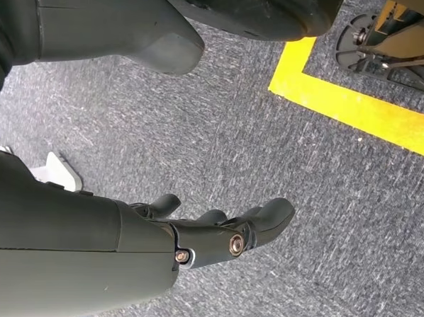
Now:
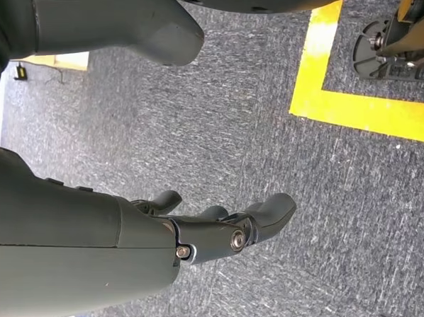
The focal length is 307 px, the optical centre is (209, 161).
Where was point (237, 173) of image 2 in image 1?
[210, 140]
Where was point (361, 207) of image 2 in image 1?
[317, 189]
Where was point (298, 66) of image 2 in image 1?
[285, 44]
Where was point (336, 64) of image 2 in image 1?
[320, 50]
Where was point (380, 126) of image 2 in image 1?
[348, 117]
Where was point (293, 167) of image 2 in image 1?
[263, 142]
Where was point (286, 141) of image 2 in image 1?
[260, 116]
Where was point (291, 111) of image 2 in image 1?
[270, 88]
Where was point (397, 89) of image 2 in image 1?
[370, 85]
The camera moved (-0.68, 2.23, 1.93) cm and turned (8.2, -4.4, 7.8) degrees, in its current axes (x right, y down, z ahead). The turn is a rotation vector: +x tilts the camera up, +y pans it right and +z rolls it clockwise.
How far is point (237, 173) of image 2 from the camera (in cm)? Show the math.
Same point in image 1: (210, 140)
Lens distortion: small
With the camera's turn undone = (210, 140) rotated by (-8.2, 4.4, -7.8) degrees = (234, 182)
Disparity in y = 182 − 173 = 9 px, too small to triangulate
Estimated depth ≈ 73.4 cm
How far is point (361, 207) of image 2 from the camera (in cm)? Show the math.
Same point in image 1: (317, 189)
Lens distortion: small
With the camera's turn undone = (317, 189) rotated by (-8.2, 4.4, -7.8) degrees = (353, 218)
Disparity in y = 218 − 207 = 11 px
Pixels from centre = 218 − 161 = 57 px
Depth = (focal length × move down − pixels from centre × move ahead) ÷ disparity = (307 × 2.23 − 57 × 1.93) ÷ 11 = (684.61 − 110.01) ÷ 11 = 574.6 ÷ 11 = 52.2 cm
